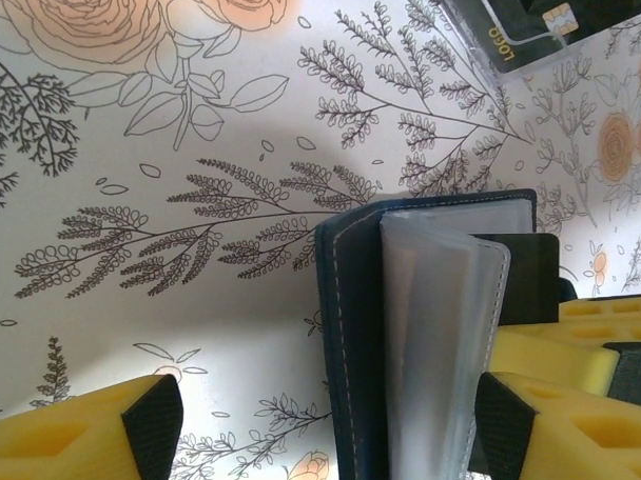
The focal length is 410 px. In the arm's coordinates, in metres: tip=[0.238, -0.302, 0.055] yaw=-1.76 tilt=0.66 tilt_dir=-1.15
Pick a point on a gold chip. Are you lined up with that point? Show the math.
Gold chip: at (560, 19)
Going straight down, the gripper lands at: (256, 343)
Error right in the picture ≈ 0.104 m
Error up in the picture ≈ 0.106 m
Picture right, in the arm's axes = (cos(yaw), sin(yaw)) = (cos(-1.76), sin(-1.76)) = (-0.188, -0.982)
Picture up, in the arm's axes = (-sin(yaw), cos(yaw)) = (0.982, -0.188)
Move = error right × picture right + error up × picture up = 0.104 × (-0.188, -0.982) + 0.106 × (0.982, -0.188) = (0.085, -0.122) m
Goal = tip + move = (0.238, -0.302) + (0.085, -0.122) = (0.323, -0.424) m
Length of the move = √(0.085² + (-0.122)²) = 0.149 m
Lined up (within 0.02 m)? 0.149 ≥ 0.02, so no
